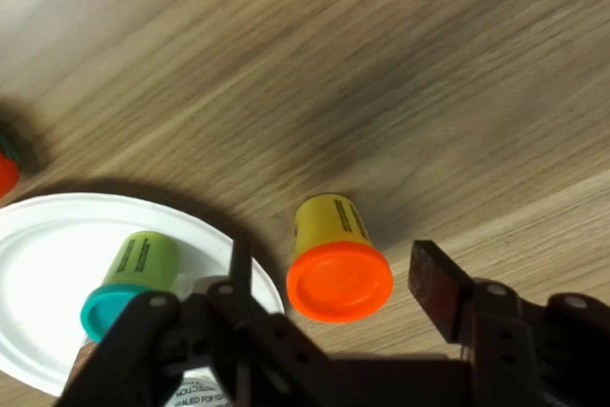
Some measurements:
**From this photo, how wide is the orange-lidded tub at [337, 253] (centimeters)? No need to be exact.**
4 centimeters.

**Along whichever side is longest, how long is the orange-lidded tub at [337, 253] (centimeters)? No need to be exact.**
7 centimeters.

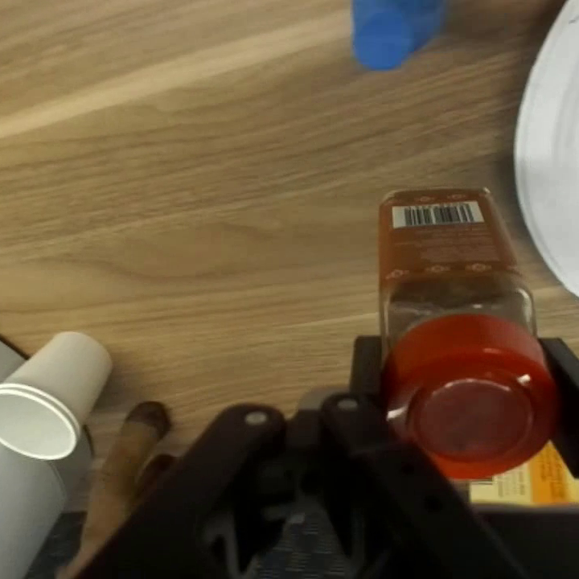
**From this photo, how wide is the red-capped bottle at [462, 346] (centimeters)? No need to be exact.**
4 centimeters.

